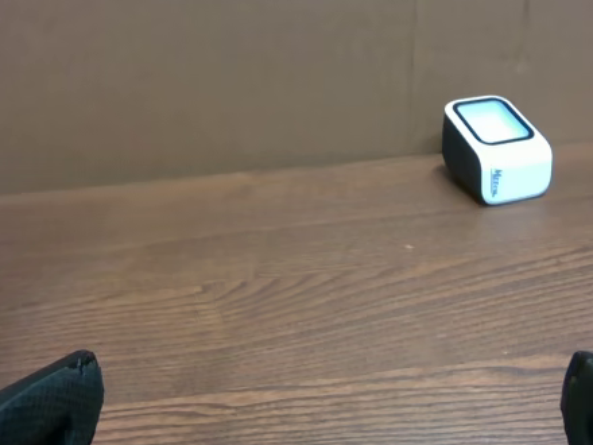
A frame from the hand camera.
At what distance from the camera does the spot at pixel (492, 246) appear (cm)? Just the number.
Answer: 41.3
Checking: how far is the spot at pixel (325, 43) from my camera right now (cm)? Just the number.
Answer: 56.1
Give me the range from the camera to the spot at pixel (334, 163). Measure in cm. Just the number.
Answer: 62.5
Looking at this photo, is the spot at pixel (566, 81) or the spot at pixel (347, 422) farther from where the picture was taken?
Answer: spot at pixel (566, 81)
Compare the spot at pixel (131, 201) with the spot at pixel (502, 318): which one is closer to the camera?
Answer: spot at pixel (502, 318)
